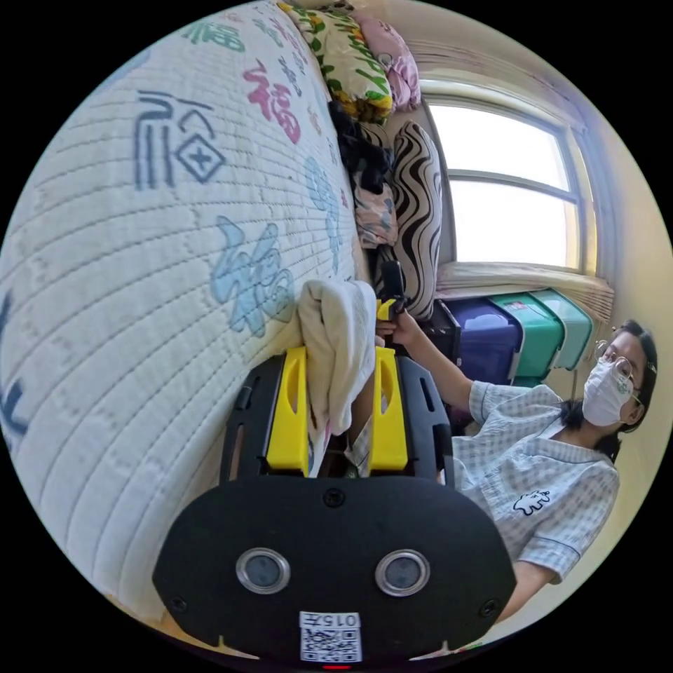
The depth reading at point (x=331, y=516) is 4.1 cm.
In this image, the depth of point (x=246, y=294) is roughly 10.8 cm.
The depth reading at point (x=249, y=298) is 11.1 cm.
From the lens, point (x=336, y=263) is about 28.1 cm away.
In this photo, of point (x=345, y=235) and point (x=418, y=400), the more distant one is point (x=345, y=235).
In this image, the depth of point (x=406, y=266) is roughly 66.6 cm.
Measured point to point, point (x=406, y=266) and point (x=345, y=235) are 38.2 cm apart.
